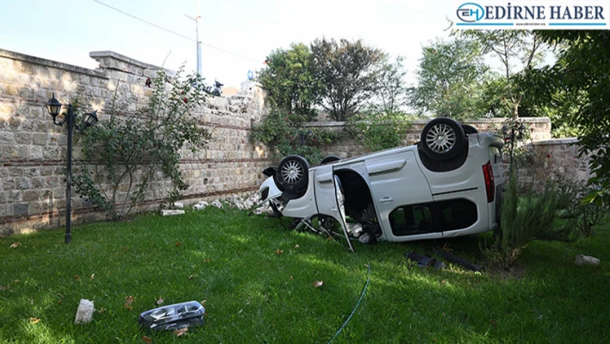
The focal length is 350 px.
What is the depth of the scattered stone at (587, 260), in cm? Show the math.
Edge pixels: (574, 260), (600, 262)
Real size ≈ 33.8 cm
Apparent size = √((600 − 574)² + (262 − 260)²) = 26 px
Distance from the camera = focal length × real size ÷ apparent size = 350 × 33.8 ÷ 26 = 455.0 cm
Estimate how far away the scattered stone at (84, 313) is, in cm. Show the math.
Edge pixels: (88, 299), (80, 324)
Real size ≈ 23.2 cm
Apparent size = √((88 − 80)² + (324 − 299)²) = 26 px
Distance from the camera = focal length × real size ÷ apparent size = 350 × 23.2 ÷ 26 = 312.3 cm
